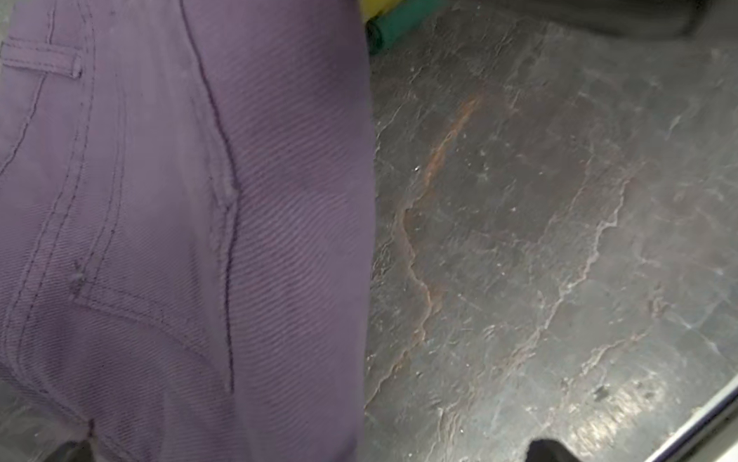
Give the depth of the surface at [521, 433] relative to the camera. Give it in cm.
About 22.3 centimetres.
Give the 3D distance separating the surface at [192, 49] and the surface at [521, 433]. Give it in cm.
About 20.2 centimetres.
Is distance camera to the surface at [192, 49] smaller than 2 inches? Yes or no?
No.
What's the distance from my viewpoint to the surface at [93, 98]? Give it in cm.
About 14.3 centimetres.
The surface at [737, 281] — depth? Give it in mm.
About 244 millimetres.
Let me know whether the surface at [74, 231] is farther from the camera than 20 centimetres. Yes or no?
No.
